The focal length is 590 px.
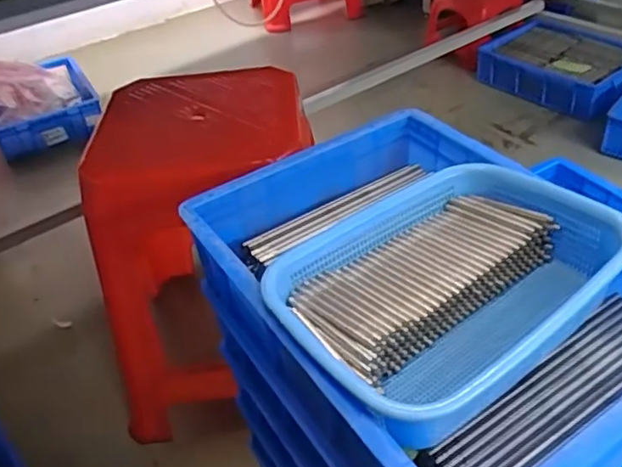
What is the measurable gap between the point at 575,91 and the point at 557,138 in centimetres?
14.1

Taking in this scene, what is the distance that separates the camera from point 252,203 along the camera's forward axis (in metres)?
0.620

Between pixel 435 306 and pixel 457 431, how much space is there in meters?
0.105

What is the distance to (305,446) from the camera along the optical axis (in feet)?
1.984

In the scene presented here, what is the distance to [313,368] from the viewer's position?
0.422 m

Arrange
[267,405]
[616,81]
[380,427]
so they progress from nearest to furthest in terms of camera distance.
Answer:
[380,427] → [267,405] → [616,81]

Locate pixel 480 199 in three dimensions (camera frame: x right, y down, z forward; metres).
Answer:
(0.171, -0.035, 0.594)

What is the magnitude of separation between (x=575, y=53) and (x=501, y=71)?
0.210 metres

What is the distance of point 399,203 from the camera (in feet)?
1.867

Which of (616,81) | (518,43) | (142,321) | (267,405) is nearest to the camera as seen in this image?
(267,405)

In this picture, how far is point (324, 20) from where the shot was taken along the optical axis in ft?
7.574

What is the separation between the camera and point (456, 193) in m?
0.599

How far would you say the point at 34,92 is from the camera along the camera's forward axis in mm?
1585

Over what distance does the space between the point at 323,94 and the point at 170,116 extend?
771mm

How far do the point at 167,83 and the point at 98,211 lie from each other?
23.0 cm

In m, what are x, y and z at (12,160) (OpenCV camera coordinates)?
(-0.779, -0.189, 1.575)

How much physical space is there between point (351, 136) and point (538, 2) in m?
1.561

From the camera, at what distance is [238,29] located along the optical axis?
6.991 ft

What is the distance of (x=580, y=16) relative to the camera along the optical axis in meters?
2.081

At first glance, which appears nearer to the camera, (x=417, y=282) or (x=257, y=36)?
(x=417, y=282)

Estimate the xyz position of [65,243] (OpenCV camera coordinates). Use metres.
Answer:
(-0.547, 0.022, 1.344)

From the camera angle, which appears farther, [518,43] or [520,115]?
[518,43]

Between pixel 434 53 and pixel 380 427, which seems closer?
pixel 380 427
